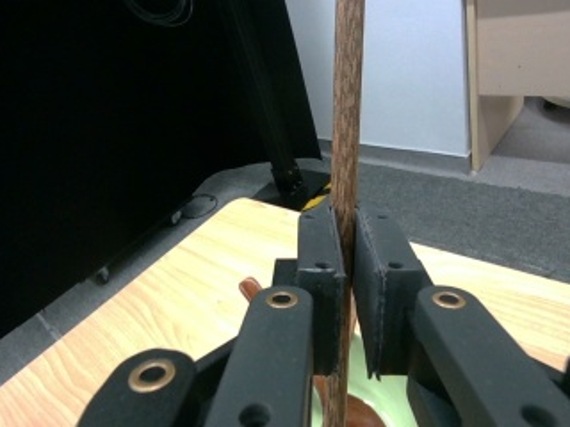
**Question:** Am I right that the point at (x=236, y=221) is closer to the camera than the point at (x=127, y=262), or not?
**Answer:** Yes.

**Question:** am i right that the point at (x=499, y=401) is further from camera than the point at (x=449, y=96)
**Answer:** No.

**Question:** What is the Euclidean distance between the point at (x=127, y=262) and the point at (x=499, y=401)? Measure in centimeters. Roughly is fine. Answer in a sentence.
**Answer:** It comes to 179 centimeters.

**Question:** depth from camera for the point at (x=27, y=70)
Measure in centimeters. Roughly is fine. Tell me briefly.
**Answer:** Roughly 113 centimeters.

**Question:** What's the distance from my viewpoint to the point at (x=337, y=321)? Measure in centimeters. Roughly is fine. Answer in a sentence.
**Answer:** The camera is 8 centimeters from the point at (x=337, y=321).

**Question:** Guess how far the point at (x=116, y=214) is from the lens. Measure in centimeters. Roughly is fine. Tell me briefly.
**Answer:** About 146 centimeters from the camera.

